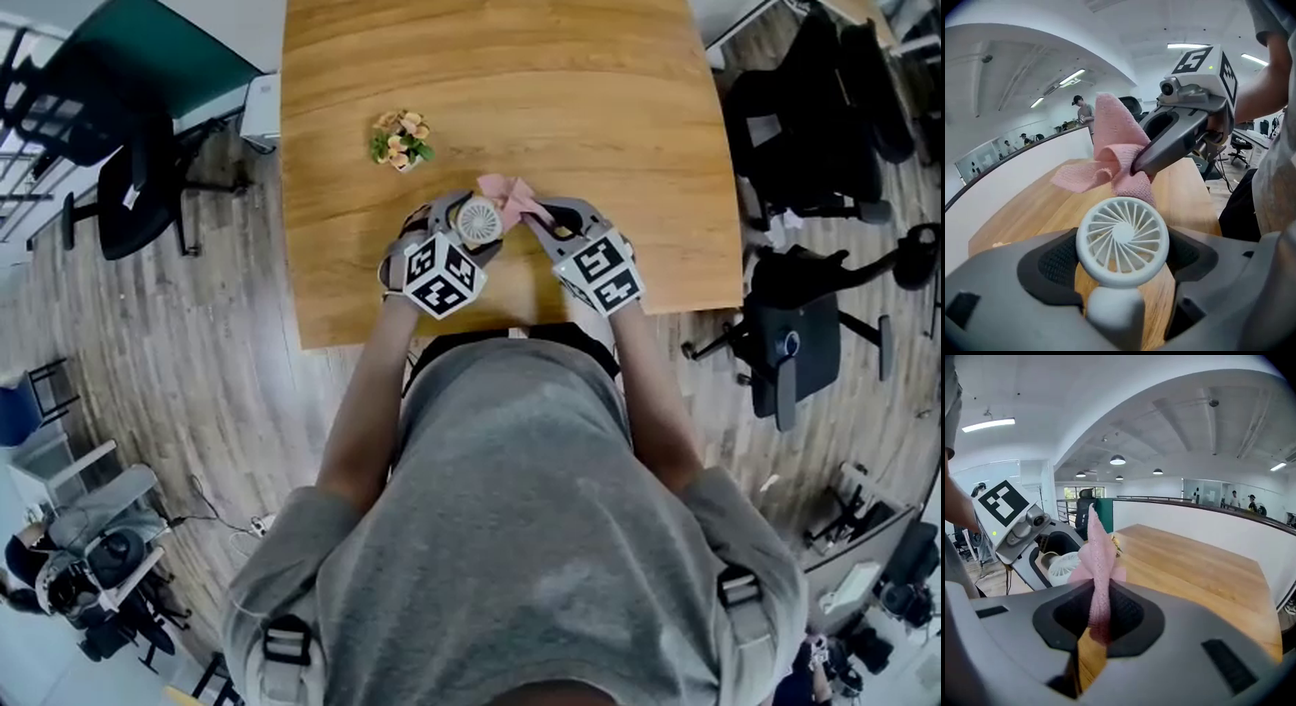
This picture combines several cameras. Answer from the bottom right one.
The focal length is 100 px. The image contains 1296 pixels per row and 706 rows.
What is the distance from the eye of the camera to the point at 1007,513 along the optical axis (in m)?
0.08

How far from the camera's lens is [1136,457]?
15.812ft

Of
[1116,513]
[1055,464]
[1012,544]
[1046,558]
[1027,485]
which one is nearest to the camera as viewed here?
[1012,544]

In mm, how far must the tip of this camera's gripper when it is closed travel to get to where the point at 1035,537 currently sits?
118

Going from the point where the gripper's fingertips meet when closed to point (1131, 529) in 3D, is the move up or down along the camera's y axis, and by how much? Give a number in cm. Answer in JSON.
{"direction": "up", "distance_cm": 6.0}

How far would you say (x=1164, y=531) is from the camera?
2.703 ft

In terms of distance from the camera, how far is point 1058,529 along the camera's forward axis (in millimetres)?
166

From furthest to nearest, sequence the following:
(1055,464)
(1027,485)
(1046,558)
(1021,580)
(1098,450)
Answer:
(1098,450)
(1027,485)
(1055,464)
(1021,580)
(1046,558)

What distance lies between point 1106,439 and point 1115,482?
2.90 metres

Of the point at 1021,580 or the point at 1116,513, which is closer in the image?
the point at 1021,580

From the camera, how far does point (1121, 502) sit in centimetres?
110.9

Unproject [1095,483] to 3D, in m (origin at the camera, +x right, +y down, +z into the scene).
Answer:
(-1.326, -2.603, 5.290)

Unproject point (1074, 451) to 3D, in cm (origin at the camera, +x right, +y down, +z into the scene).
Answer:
(-101.8, -186.7, 190.5)

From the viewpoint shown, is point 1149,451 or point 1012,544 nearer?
point 1012,544

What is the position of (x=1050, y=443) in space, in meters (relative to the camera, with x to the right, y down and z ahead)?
(-1.987, -2.651, 2.117)

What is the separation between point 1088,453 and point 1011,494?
541.1cm

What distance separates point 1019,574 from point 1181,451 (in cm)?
639.2

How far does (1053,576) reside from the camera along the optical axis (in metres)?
0.12

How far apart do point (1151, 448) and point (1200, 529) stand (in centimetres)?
512.6

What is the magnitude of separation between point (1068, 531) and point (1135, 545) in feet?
1.53

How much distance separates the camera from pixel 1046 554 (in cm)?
17.9

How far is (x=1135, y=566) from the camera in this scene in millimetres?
428

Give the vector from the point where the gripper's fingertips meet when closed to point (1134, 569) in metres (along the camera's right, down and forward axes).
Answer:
(0.083, 0.107, 0.304)

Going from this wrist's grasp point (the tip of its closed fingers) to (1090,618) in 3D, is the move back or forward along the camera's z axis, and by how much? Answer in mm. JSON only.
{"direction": "back", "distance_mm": 24}

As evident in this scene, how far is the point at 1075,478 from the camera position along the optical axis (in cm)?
457.5

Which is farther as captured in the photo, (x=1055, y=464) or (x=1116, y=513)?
(x=1055, y=464)

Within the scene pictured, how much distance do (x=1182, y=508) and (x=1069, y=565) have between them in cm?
81.7
